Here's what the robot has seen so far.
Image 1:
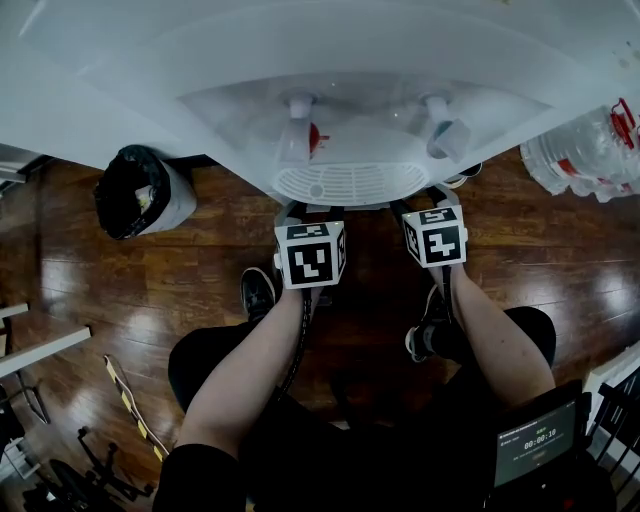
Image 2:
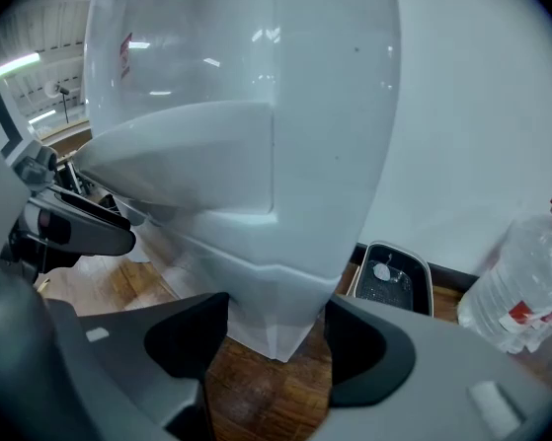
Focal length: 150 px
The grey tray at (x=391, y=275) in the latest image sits 0.296m from the camera.
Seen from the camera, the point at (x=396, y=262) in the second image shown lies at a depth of 0.303m.
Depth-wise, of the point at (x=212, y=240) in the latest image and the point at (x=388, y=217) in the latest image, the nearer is the point at (x=212, y=240) in the latest image.
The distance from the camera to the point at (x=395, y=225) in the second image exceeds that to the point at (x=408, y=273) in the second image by 0.060m.
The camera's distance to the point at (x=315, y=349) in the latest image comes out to 0.276m.
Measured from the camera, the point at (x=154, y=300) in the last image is 0.361m away.
